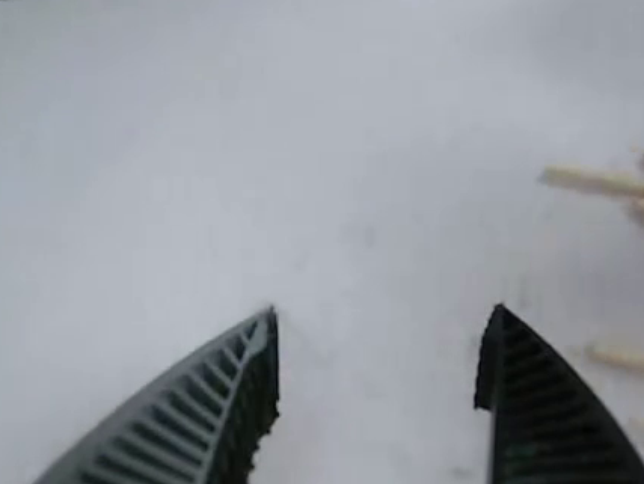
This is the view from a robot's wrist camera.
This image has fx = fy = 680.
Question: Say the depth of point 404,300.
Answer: Approx. 236 millimeters.

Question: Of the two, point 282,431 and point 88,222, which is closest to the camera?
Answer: Point 282,431.

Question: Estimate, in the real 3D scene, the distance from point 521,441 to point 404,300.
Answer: Approx. 139 millimeters.

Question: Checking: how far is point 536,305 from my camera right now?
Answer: Approx. 226 millimeters.

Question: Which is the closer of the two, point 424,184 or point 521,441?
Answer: Point 521,441.

